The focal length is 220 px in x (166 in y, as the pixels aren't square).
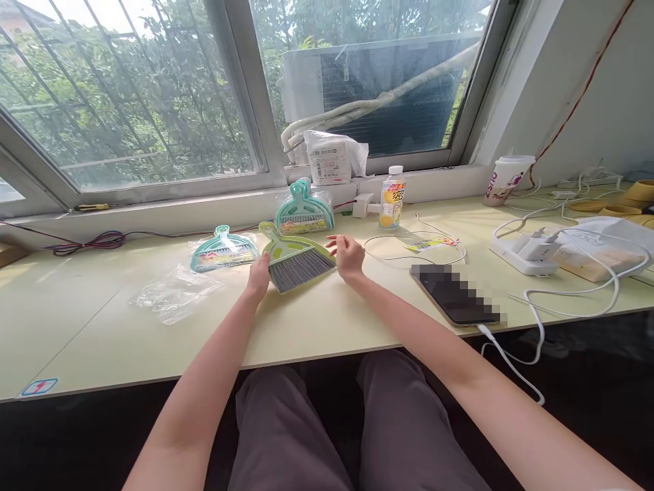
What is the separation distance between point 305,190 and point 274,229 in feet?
0.668

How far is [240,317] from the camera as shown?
12.89 inches

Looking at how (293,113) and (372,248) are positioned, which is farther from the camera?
(293,113)

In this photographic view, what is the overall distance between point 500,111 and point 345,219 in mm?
625

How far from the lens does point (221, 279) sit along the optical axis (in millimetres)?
464

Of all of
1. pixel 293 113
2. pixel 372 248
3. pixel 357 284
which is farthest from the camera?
pixel 293 113

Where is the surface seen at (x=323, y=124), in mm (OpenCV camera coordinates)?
(-15, -566, 771)

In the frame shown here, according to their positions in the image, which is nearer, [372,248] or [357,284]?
[357,284]

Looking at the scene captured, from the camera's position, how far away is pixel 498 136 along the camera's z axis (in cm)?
75.9

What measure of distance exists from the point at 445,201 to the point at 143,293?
3.406 ft

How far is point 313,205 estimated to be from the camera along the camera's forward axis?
62.6 cm

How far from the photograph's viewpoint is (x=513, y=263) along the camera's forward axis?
48.6 cm

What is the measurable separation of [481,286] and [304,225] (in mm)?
458

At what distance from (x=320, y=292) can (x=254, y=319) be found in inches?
5.33

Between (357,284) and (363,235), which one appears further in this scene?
(363,235)

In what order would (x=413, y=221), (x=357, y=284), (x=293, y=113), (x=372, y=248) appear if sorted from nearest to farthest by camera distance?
1. (x=357, y=284)
2. (x=372, y=248)
3. (x=413, y=221)
4. (x=293, y=113)

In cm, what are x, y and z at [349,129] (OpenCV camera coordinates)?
(7.9, -56.5, 81.5)

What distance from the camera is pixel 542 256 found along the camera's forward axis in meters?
0.457

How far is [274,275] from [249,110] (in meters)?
0.635

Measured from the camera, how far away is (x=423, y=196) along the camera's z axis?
860 millimetres

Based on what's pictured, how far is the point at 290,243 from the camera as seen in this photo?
478 millimetres

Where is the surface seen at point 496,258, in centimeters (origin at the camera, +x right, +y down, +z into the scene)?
(36.6, 3.7, 51.1)

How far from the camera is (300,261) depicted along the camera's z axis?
0.460 meters
